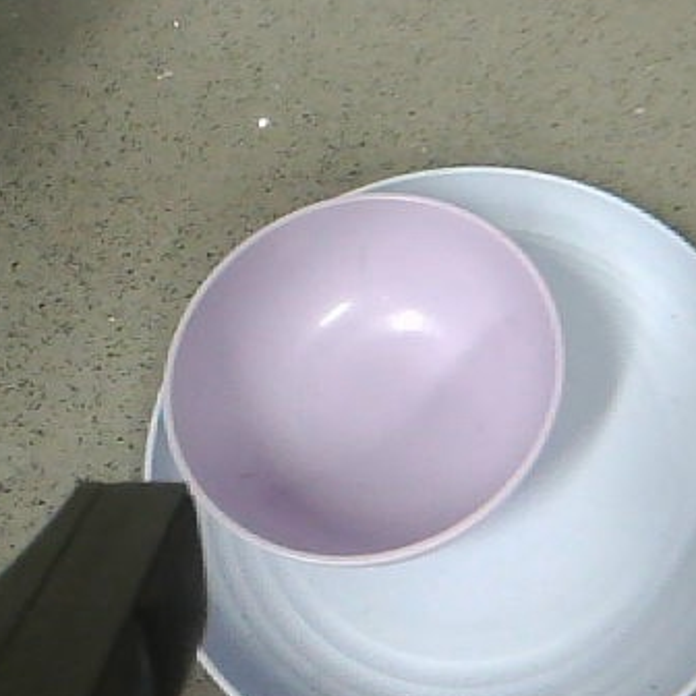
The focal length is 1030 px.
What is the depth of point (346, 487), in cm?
36.5
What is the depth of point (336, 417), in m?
0.379
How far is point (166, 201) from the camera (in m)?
0.453
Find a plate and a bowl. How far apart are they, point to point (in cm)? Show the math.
Plate: pixel (498, 659), depth ≈ 34.4 cm
Bowl: pixel (363, 375), depth ≈ 38.7 cm
Difference across the image ≈ 10.3 cm
Depth difference = 38.7 − 34.4 = 4.3 cm
Distance = √(difference across the image² + depth difference²) = √(10.3² + 4.3²) = 11.2 cm
